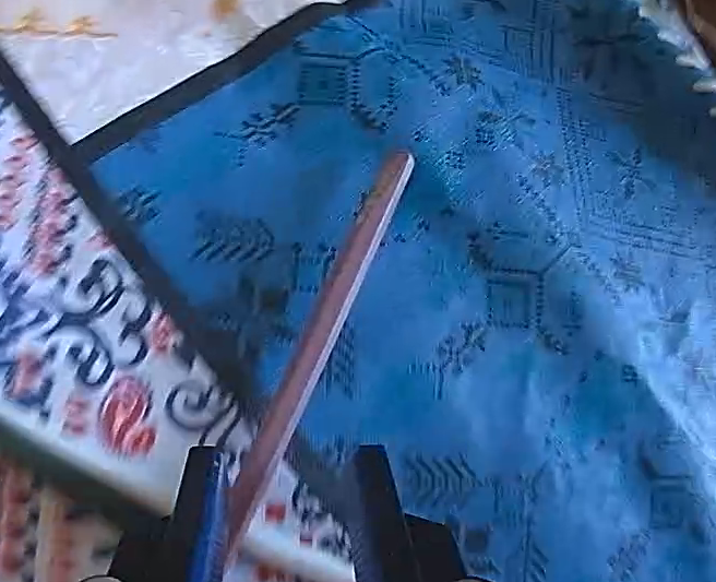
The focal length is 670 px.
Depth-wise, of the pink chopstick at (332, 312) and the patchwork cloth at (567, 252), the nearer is the pink chopstick.
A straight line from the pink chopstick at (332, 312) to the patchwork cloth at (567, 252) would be 7.7 cm long.
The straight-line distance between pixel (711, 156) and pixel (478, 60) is 9.0 cm.
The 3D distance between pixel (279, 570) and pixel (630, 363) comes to 11.0 cm.
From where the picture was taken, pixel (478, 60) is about 19.6 cm away.
